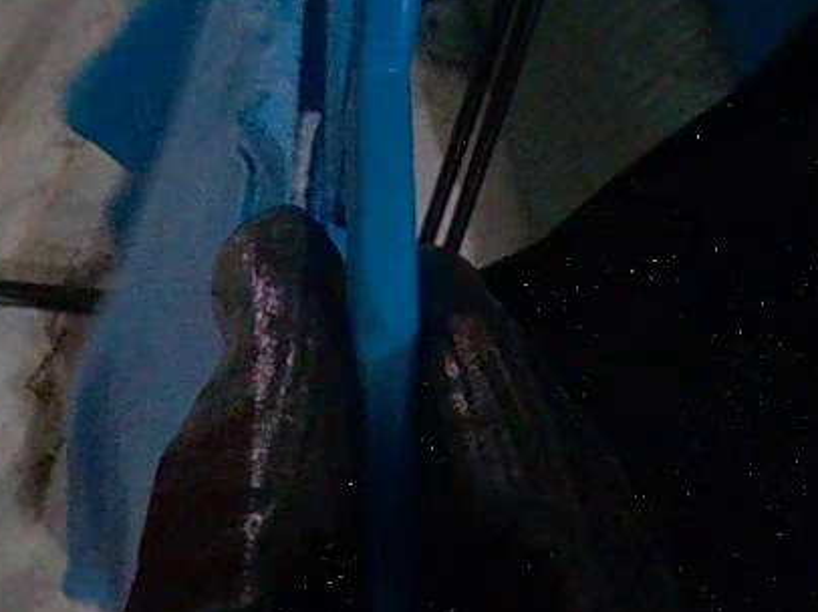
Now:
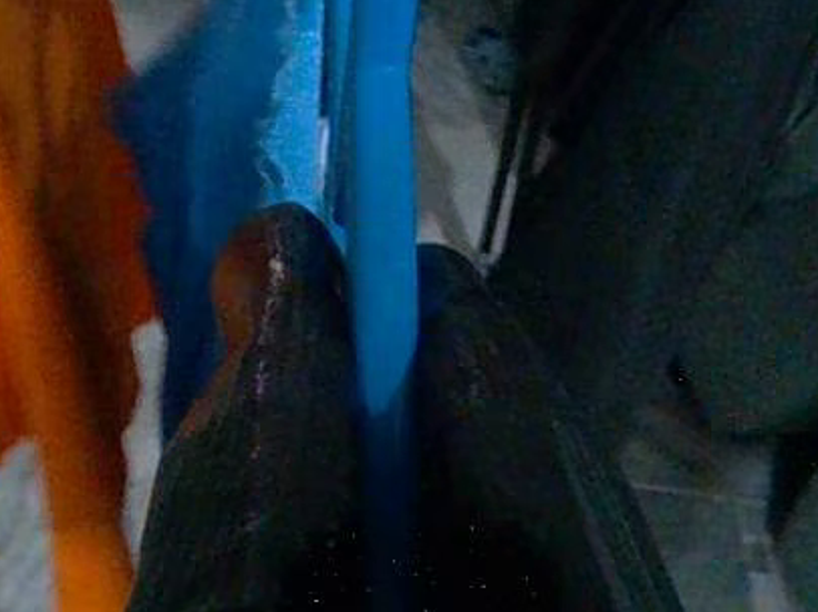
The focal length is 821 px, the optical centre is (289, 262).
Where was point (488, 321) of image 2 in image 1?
on the gripper
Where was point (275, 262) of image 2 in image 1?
on the gripper
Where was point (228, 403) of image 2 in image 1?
on the gripper
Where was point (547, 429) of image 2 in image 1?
on the gripper
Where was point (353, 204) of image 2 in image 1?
on the gripper
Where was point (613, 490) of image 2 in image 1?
on the gripper
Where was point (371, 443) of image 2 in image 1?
on the gripper
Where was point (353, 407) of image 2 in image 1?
on the gripper
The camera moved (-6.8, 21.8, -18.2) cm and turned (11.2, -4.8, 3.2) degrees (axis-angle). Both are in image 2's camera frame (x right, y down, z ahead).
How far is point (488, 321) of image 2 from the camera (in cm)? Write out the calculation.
Match in image 1: it moves with the camera, so can't triangulate
Depth ≈ 7.1 cm
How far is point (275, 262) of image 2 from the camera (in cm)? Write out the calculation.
Match in image 1: it moves with the camera, so can't triangulate
Depth ≈ 7.8 cm
